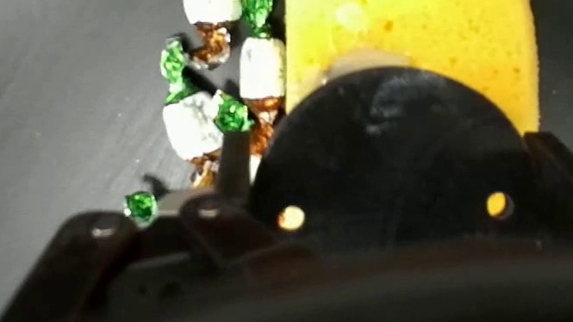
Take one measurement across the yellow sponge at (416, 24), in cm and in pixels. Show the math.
Actual span ≈ 6.6 cm
Endpoints: (285, 23), (534, 26)
Span in pixels = sqrt((534 - 285)^2 + (26 - 23)^2) = 249 px
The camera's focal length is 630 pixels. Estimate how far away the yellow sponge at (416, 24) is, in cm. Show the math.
Depth = focal length * actual span / span in pixels = 630 * 6.6 / 249 = 16.7 cm
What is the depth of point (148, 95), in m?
0.248
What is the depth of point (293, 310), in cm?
8.7
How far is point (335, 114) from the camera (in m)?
0.145
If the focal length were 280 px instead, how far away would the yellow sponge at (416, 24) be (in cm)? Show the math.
Depth = focal length * actual span / span in pixels = 280 * 6.6 / 249 = 7.4 cm
